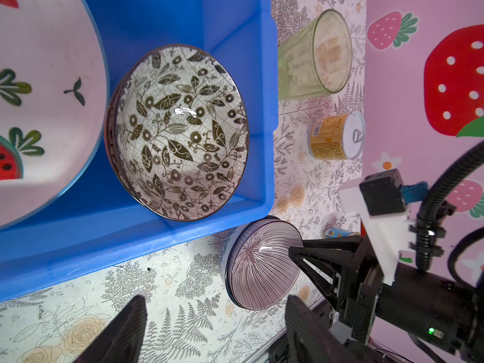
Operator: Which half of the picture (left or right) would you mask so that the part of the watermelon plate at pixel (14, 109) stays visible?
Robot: Right.
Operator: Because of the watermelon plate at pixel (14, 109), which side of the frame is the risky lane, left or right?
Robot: Left.
